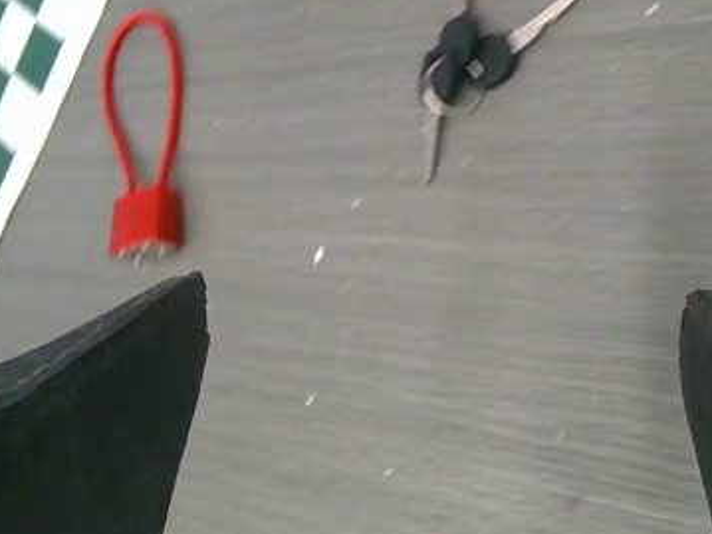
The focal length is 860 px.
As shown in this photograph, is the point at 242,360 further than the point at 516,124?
Yes

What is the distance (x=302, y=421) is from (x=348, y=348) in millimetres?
39

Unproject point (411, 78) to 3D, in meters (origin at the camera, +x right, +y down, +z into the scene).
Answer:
(0.024, -0.080, 0.360)

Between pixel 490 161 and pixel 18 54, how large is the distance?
343 mm

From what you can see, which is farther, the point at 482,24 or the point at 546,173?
the point at 482,24

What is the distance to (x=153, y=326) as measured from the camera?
13.1cm

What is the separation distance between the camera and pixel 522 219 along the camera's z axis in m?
0.321

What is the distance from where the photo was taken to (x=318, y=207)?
0.384m

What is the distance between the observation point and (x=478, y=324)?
0.329 m

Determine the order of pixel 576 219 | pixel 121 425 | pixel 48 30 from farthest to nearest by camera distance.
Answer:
pixel 48 30, pixel 576 219, pixel 121 425

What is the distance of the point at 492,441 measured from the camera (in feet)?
1.059

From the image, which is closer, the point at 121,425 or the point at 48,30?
the point at 121,425

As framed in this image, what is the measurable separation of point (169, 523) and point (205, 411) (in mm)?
56

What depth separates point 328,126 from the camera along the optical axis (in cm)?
38.5

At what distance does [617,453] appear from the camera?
293 millimetres

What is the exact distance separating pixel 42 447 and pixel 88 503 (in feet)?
0.052

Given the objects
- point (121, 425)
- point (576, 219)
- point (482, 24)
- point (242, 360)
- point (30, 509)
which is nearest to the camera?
point (30, 509)

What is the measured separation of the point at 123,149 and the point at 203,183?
0.062 m

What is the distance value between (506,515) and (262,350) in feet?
0.448

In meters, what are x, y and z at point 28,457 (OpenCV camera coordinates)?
(-0.034, 0.020, 0.095)

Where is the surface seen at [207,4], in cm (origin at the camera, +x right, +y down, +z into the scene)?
(-7.5, -13.5, 44.1)

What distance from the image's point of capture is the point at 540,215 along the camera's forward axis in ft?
1.039

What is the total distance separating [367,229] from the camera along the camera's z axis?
1.202 ft
